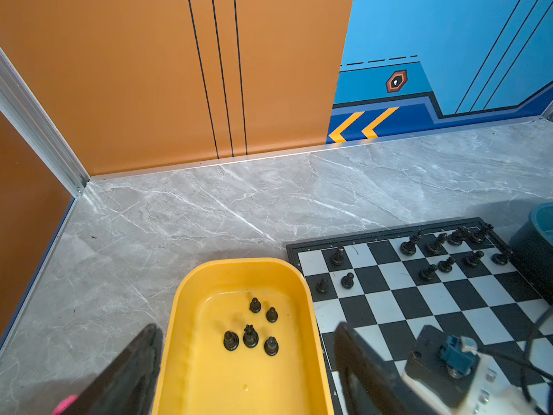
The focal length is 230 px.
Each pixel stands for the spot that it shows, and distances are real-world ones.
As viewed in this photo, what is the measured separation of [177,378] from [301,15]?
1.756 feet

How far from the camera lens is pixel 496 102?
2.108ft

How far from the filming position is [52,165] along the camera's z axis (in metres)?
0.441

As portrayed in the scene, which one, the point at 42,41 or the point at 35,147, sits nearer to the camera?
the point at 42,41

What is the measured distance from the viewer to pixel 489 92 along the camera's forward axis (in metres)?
0.614

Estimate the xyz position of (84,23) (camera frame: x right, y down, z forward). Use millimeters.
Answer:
(-310, -279, 335)

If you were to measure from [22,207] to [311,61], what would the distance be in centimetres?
59.9

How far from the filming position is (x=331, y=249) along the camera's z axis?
0.372m

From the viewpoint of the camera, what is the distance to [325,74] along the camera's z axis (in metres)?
0.491

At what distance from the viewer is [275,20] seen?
1.318 ft

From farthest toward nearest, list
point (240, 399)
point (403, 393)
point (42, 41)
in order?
point (42, 41) → point (240, 399) → point (403, 393)

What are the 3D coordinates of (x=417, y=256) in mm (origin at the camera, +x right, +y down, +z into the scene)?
(202, 66, 370)

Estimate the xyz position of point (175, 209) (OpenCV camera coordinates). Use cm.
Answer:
(-20.1, 0.4, 43.8)

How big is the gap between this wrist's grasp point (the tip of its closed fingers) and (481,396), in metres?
0.155

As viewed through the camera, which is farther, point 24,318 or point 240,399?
point 24,318

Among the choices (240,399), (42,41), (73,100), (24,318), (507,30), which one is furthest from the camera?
(507,30)

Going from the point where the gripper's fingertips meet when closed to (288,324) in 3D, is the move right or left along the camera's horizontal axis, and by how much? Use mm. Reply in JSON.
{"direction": "right", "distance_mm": 27}

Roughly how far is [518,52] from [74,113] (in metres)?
0.934

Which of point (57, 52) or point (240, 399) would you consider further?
point (57, 52)

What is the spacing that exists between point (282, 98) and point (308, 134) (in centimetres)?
11.3

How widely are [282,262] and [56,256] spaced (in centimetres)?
39.8

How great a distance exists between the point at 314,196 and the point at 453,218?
23.4 centimetres

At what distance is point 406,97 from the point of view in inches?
22.56

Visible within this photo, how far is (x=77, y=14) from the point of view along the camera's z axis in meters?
0.326

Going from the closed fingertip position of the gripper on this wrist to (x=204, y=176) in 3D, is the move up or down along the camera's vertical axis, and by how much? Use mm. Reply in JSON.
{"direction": "up", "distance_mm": 113}

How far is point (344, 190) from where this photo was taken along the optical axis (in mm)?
481

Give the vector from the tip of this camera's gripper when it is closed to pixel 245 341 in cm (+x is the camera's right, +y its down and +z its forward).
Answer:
(-2.8, 10.8, 19.8)
